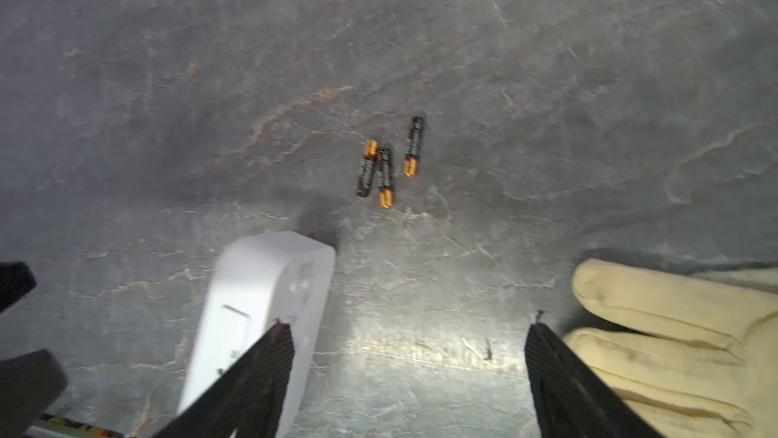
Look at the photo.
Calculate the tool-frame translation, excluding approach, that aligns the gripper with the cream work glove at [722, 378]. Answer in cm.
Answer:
Go 17.4 cm to the right and 7.8 cm down.
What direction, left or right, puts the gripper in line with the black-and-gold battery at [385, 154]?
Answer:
Left for the black-and-gold battery at [385, 154].
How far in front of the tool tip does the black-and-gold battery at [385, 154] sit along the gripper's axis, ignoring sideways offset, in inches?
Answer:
6.2 in along the approach axis.
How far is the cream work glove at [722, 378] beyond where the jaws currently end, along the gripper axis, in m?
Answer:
It's 0.037 m.
